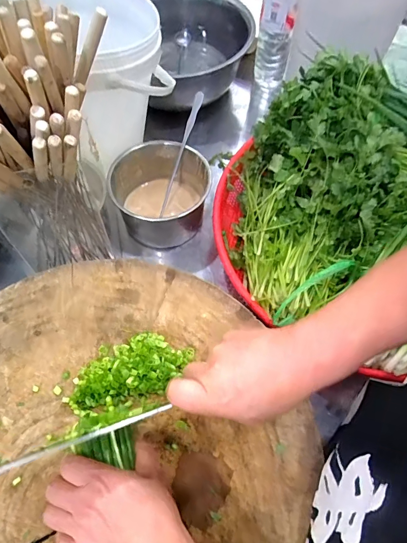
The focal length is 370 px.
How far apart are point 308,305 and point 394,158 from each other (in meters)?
0.268

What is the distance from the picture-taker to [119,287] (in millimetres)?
445

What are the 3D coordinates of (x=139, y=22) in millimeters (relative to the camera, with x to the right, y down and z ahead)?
(-99, -371, 586)

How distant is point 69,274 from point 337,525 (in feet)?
1.219

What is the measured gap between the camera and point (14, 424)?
360 millimetres

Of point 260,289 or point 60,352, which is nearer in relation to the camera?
point 60,352

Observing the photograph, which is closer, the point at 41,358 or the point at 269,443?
the point at 269,443

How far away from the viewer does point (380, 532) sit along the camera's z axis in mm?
203

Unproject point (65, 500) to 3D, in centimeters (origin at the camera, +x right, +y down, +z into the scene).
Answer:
(-11.6, 19.3, 28.6)

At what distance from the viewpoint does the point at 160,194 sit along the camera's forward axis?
63.3cm

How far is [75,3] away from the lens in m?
0.570

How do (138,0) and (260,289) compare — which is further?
(138,0)

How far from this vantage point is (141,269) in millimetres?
452

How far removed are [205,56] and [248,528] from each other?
0.802 metres

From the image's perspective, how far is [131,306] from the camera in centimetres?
43.4

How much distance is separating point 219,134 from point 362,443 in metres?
0.627

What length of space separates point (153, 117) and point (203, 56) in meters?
0.167

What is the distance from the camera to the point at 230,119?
772 millimetres

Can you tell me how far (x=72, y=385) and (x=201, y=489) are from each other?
6.77 inches

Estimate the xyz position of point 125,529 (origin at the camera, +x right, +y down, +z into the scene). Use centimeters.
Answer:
(-6.0, 19.8, 25.9)

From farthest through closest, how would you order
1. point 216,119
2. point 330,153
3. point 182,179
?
1. point 216,119
2. point 182,179
3. point 330,153

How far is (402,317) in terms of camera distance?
278 mm

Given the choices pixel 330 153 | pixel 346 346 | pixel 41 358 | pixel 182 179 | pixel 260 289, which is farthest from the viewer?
pixel 182 179
